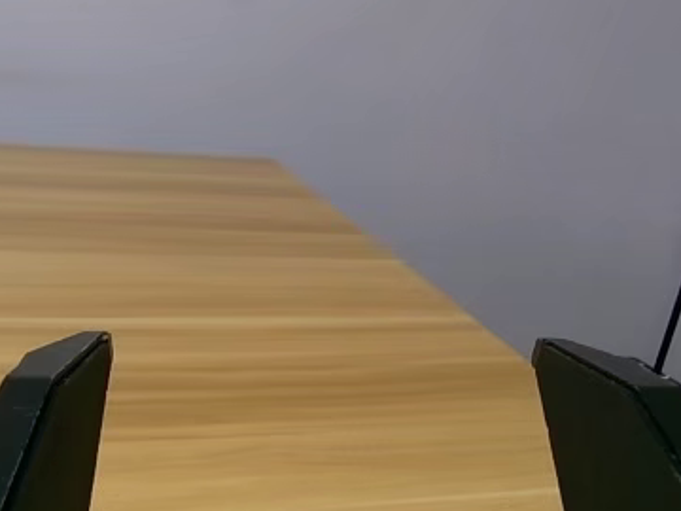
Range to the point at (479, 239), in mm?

Estimated at 1327 mm.

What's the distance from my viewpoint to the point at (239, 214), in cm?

About 77.5 cm from the camera.

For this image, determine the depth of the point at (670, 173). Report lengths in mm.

Looks like 1433 mm.

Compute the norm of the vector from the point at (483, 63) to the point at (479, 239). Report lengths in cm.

approx 29.2 cm

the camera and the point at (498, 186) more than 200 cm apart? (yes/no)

no

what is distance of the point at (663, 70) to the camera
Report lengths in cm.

Its depth is about 134.7 cm.

